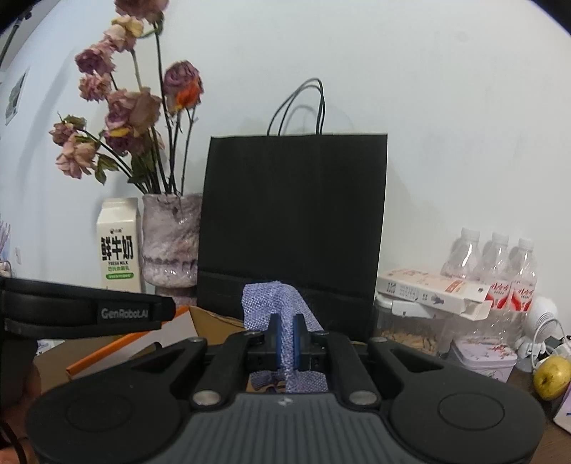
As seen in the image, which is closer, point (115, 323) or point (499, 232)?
point (115, 323)

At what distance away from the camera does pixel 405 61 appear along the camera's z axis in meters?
0.332

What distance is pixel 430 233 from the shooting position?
0.384 metres

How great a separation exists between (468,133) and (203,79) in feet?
1.666

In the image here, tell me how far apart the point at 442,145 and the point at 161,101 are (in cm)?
43.1

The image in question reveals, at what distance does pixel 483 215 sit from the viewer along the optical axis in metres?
0.349

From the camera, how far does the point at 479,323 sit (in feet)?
1.086

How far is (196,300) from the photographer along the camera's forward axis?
1.374 feet

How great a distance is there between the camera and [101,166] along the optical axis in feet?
1.101

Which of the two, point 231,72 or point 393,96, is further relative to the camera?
point 231,72

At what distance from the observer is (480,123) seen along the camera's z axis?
318 millimetres

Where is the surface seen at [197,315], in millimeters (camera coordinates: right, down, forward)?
(-134, 88, 377)

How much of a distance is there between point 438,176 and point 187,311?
1.467 ft

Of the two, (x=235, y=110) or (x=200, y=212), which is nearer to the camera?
(x=200, y=212)

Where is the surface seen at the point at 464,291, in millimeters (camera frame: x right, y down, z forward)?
(217, 42, 270)

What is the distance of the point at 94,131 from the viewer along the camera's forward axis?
1.765ft

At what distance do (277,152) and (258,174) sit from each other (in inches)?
1.50

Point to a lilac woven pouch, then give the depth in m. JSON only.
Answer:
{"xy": [275, 303], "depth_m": 0.172}
